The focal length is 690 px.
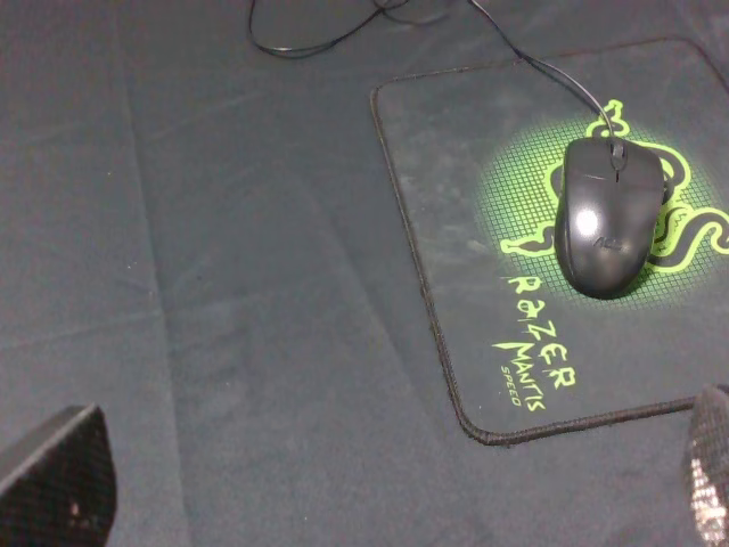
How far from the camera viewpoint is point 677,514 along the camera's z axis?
33.4 cm

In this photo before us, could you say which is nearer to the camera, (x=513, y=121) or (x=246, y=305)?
(x=246, y=305)

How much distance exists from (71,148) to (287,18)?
0.191 meters

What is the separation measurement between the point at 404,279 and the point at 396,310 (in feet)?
0.071

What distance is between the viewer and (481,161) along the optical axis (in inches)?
17.80

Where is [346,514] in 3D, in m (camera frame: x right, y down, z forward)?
(-0.011, 0.116, 0.337)

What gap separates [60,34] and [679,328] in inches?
19.02

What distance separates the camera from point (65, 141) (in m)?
0.473

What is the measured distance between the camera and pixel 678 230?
1.371ft

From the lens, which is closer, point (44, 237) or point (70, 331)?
point (70, 331)

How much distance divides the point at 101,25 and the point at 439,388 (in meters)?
0.389

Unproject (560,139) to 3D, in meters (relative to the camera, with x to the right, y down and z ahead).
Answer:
(0.126, -0.090, 0.459)

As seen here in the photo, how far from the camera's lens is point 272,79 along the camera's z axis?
0.502 meters

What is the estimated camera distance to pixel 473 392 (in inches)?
14.49

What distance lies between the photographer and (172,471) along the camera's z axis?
0.350 meters

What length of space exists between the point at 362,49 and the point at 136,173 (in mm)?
190

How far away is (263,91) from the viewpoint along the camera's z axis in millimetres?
495

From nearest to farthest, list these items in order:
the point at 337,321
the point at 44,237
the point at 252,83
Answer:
the point at 337,321, the point at 44,237, the point at 252,83

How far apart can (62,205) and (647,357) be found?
36.3 centimetres

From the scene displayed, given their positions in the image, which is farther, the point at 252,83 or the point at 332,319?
the point at 252,83

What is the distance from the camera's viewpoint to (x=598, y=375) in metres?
0.371

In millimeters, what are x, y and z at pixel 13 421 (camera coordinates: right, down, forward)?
(-187, 76, 366)

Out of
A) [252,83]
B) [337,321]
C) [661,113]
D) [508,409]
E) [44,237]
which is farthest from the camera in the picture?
[252,83]
